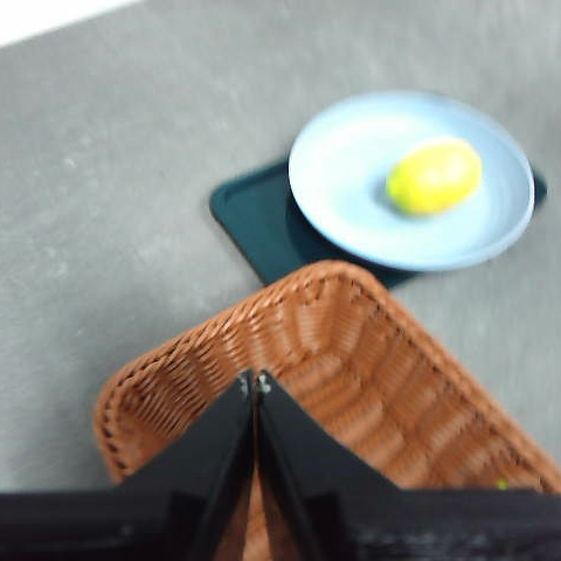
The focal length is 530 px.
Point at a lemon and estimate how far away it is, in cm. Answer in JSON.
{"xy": [442, 170], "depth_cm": 41.4}
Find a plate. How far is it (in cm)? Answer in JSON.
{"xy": [346, 152], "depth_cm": 50.8}
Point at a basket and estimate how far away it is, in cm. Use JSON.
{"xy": [325, 327], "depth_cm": 37.6}
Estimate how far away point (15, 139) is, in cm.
53.3
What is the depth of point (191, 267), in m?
0.439
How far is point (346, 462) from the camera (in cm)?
8.7
